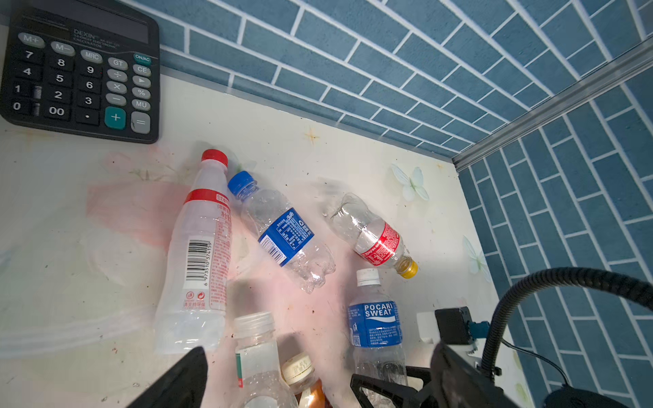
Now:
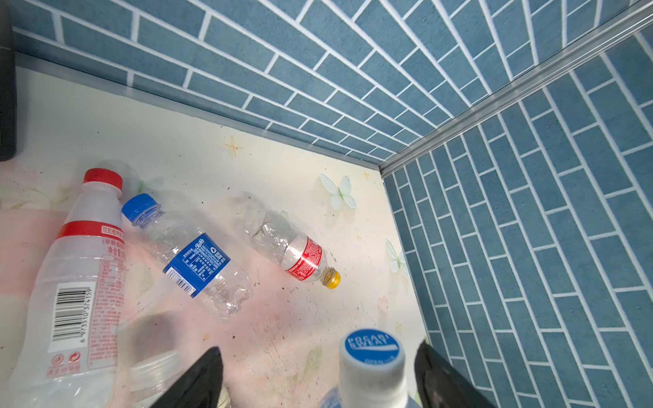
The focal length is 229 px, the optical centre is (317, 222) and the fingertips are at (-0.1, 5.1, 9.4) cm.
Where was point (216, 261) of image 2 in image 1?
[303, 233]
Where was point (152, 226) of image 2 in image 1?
[250, 200]
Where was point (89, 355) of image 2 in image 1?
[210, 297]
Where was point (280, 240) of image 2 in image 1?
[357, 222]
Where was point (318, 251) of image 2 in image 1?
[396, 236]
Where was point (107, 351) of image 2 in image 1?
[221, 297]
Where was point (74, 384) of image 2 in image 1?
[200, 318]
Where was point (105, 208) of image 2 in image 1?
[218, 181]
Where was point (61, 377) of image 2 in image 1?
[192, 310]
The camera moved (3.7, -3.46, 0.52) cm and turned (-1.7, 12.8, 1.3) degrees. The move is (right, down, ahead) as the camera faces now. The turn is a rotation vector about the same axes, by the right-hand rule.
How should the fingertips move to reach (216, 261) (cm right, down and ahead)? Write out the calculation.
In image 1: (303, 233)
Lens distortion: small
Without the rotation = (303, 233) rotated by (1.7, -12.8, -1.3) degrees = (250, 227)
Shift in x = 250 − 216 = 34 px
Pixels from centre = 250 − 317 = -67 px
Depth = (focal length × move right − pixels from centre × move ahead) ÷ shift = (229 × 3.7 − (-67) × 0.52) ÷ 34 = (847.3 − (-34.84)) ÷ 34 = 882.14 ÷ 34 = 25.9 cm
Right of the camera ≈ -11.5 cm
Down from the camera ≈ 4.1 cm
From the fingertips = (right, down, depth) − fingertips = (-11.5, 4.1, 25.9) − (-0.1, 5.1, 9.4) = (-11.4, -1.0, 16.5) cm
Would closing now pinch that exact spot? no
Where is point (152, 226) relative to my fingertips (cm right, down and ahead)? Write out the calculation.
In image 1: (250, 200)
Lens distortion: small
Without the rotation = (250, 200) rotated by (1.7, -12.8, -1.3) degrees = (189, 193)
Shift in x = 189 − 152 = 37 px
Pixels from centre = 189 − 317 = -128 px
Depth = (focal length × move right − pixels from centre × move ahead) ÷ shift = (229 × 3.7 − (-128) × 0.52) ÷ 37 = (847.3 − (-66.56)) ÷ 37 = 913.86 ÷ 37 = 24.7 cm
Right of the camera = (x − centre x) × depth ÷ focal length = (152 − 317) × 24.7 ÷ 229 = -17.8 cm
Down from the camera = (y − centre y) × depth ÷ focal length = (226 − 222) × 24.7 ÷ 229 = 0.4 cm
From the fingertips = (right, down, depth) − fingertips = (-17.8, 0.4, 24.7) − (-0.1, 5.1, 9.4) = (-17.7, -4.7, 15.3) cm
Would closing now pinch that exact spot? no
